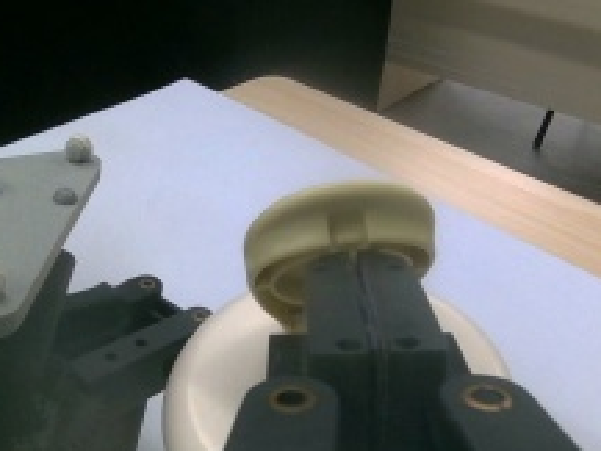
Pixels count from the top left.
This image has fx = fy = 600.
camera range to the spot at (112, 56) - 87.0 cm
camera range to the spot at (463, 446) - 6.3 cm
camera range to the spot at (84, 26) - 81.9 cm
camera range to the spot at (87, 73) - 84.9 cm
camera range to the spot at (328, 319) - 8.3 cm
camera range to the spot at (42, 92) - 81.3 cm
